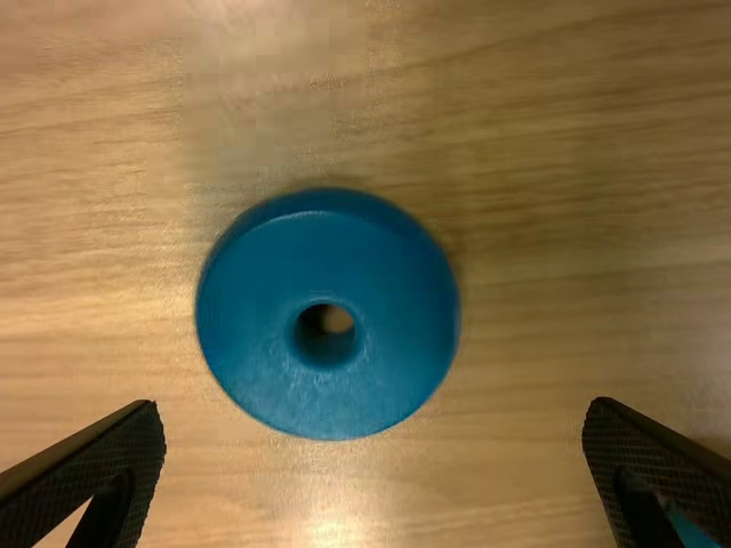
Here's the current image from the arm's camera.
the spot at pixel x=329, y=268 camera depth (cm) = 10.0
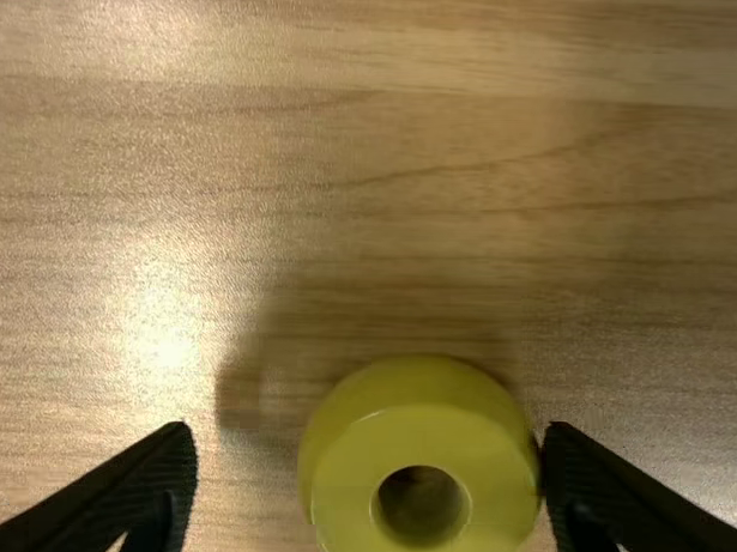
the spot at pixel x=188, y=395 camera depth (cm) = 10.3
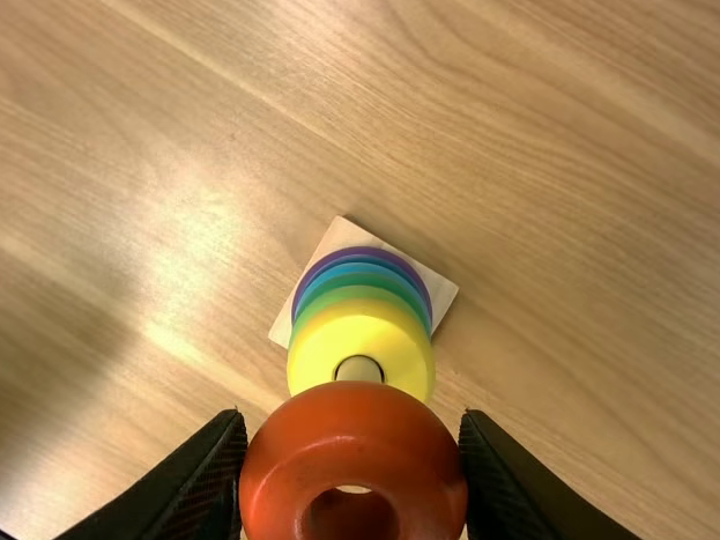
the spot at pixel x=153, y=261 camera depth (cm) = 28.1
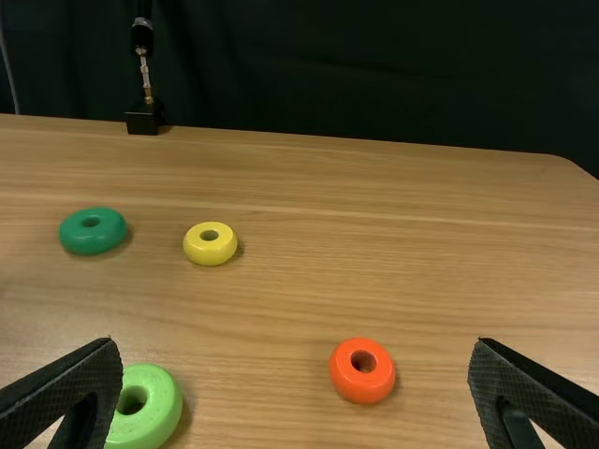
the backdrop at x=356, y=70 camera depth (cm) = 63.3
